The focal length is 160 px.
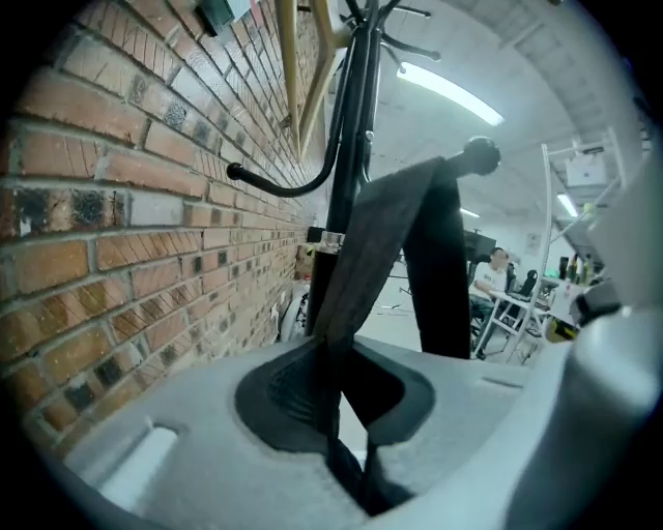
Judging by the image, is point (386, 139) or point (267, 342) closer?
point (267, 342)

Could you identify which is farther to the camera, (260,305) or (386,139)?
(386,139)

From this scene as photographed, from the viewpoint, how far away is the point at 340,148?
5.85 inches

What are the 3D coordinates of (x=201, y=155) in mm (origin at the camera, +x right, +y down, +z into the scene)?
(-280, -233, 242)

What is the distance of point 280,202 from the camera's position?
32.85 inches

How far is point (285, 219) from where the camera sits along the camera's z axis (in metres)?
1.010

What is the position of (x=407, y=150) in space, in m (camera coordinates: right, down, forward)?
(1.521, -2.217, 2.514)

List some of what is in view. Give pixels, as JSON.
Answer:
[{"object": "ball-tipped hook", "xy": [482, 154]}]

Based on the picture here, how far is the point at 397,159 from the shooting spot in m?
3.001

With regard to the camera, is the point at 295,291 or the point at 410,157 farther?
the point at 410,157

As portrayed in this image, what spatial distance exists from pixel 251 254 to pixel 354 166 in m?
0.588

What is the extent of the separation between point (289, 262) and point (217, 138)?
45.42 inches

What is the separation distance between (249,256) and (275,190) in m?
0.512

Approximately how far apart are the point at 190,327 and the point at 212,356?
171mm

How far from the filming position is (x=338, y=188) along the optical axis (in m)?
0.159

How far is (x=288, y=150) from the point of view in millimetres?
751

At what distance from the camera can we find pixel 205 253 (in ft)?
1.116

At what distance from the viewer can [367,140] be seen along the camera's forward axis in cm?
13.9
